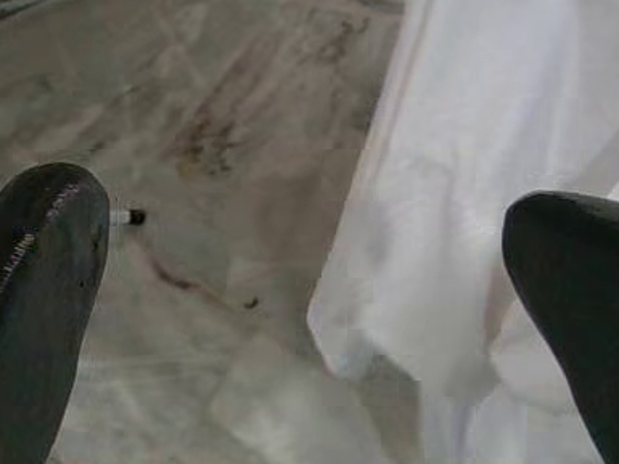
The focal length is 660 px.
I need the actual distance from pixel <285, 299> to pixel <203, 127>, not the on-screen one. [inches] Close to 17.6in.
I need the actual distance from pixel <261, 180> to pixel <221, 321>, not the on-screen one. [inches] Close to 12.4in.
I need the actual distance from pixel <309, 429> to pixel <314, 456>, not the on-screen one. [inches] Close to 1.4in.
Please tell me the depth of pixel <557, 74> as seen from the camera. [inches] Roughly 13.7in.
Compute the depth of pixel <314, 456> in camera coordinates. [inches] Close to 34.5in.
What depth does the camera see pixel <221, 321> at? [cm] 99.1cm, roughly.
